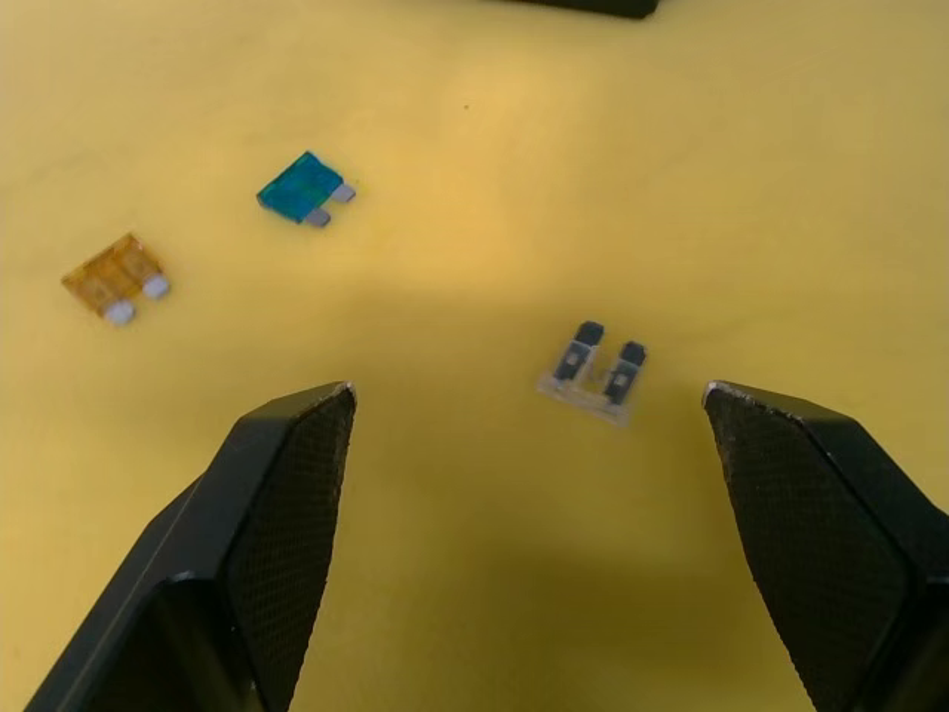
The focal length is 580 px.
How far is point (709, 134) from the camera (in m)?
0.15
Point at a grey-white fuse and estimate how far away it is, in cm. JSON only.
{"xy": [598, 373], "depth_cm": 11.5}
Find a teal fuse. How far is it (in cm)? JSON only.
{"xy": [304, 190], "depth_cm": 14.5}
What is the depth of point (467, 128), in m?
0.16
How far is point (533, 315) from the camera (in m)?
0.12
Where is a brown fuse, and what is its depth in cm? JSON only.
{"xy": [116, 276], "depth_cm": 13.6}
